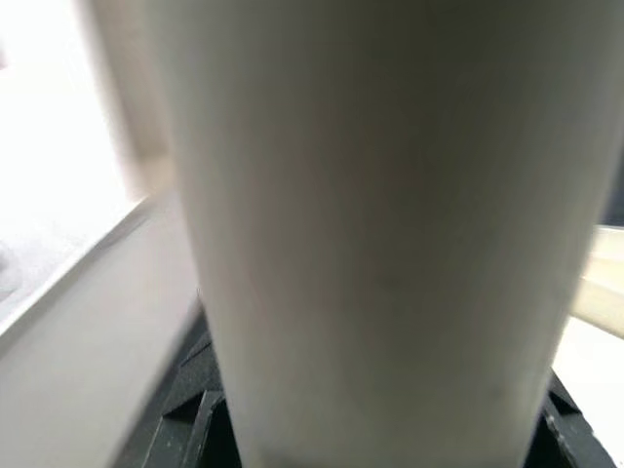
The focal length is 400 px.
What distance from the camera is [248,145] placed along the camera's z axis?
46 millimetres

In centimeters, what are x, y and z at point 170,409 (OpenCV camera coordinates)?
(-2.4, 3.0, 6.6)

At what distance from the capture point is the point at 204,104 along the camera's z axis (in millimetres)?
45

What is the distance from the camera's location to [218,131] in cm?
4.7

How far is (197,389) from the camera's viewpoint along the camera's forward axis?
6.7cm

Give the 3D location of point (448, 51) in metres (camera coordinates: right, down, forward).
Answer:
(0.013, -0.017, 0.038)

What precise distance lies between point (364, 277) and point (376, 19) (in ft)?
0.090

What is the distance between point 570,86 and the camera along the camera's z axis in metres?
0.041

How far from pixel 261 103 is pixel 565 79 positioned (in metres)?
0.032

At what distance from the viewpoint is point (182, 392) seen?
0.068 m

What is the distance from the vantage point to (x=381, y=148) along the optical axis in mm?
41

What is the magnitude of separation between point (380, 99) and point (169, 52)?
2.5 cm

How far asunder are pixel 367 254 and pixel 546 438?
48mm

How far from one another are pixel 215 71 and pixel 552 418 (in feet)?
0.237

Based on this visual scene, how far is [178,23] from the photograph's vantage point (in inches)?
1.65

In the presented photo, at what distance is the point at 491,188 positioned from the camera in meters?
0.044

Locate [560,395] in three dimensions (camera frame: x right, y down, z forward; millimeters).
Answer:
(42, 28, 65)
